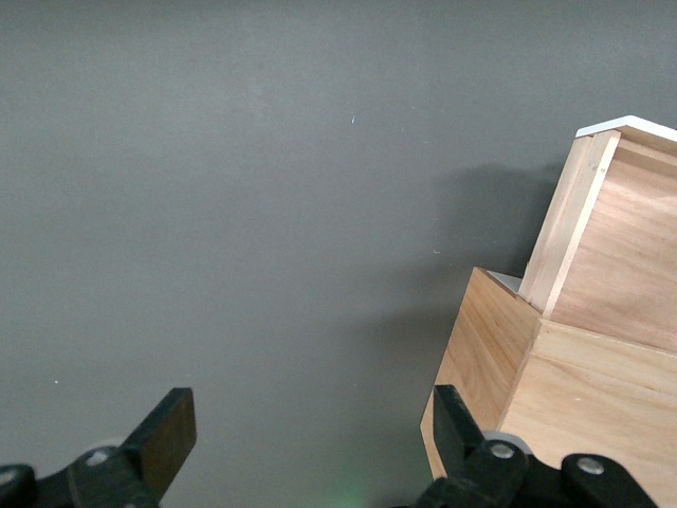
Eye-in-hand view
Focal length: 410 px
The photo places the box at 551,391 at a depth of 36.6 centimeters.
The photo places the surface at 222,59 at a depth of 50.8 centimeters.
From the lens, the surface at 89,186 is about 54.7 centimeters away.
